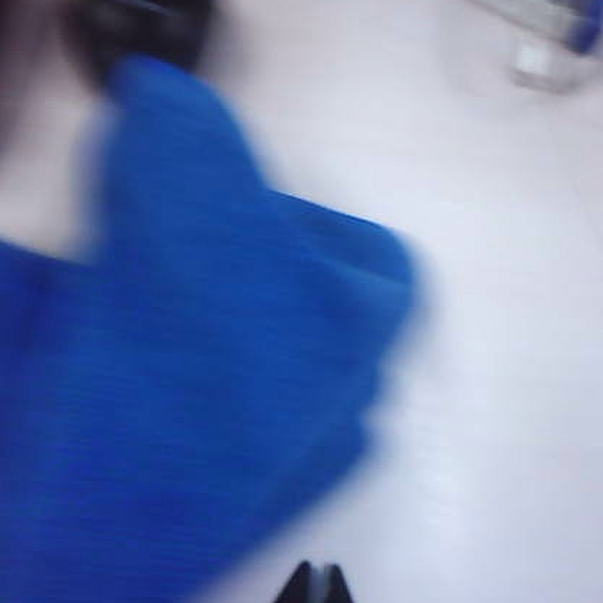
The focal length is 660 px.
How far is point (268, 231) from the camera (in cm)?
17.0
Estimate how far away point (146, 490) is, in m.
0.157
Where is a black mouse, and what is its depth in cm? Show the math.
Location: (135, 5)
Endpoints: (71, 21), (211, 21)
Size in pixels = 211 - 71 = 140 px
Real size ≈ 5.6 cm
Depth = focal length × real size / size in pixels = 660 × 5.6 / 140 = 26.4 cm
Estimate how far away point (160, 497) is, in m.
0.157
